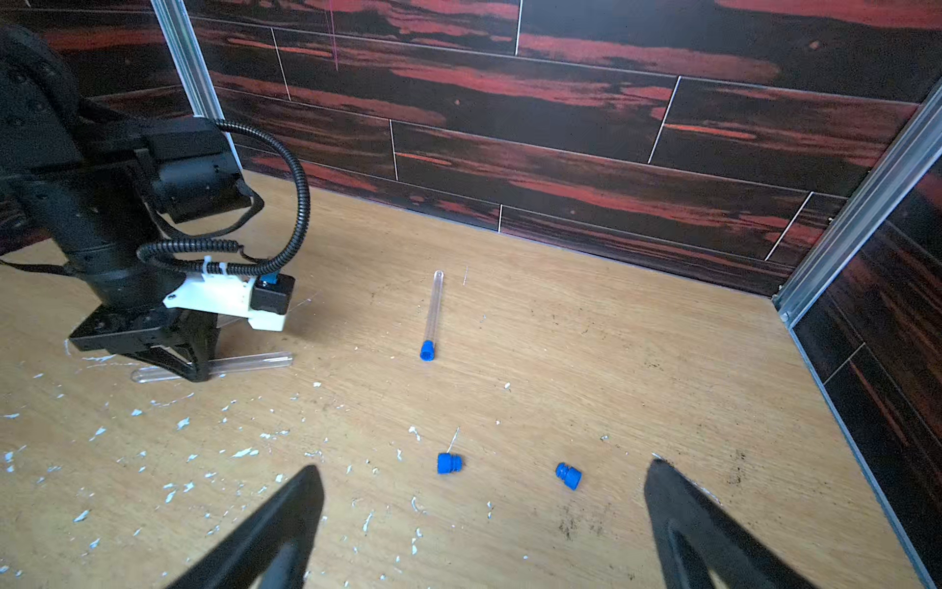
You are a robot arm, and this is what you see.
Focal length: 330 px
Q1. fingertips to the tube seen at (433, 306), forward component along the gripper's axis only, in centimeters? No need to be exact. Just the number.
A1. 34

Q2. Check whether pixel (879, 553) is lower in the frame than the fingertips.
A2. Yep.

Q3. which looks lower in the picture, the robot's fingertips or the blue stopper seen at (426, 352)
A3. The robot's fingertips.

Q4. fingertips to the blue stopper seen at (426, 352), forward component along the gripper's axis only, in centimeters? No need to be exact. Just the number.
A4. 25

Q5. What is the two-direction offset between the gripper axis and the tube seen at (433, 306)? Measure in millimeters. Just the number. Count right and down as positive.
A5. (-63, 133)

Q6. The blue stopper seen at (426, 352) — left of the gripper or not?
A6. Yep.

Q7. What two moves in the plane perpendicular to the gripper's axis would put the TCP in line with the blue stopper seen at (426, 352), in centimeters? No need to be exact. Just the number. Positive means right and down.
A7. (-6, 14)

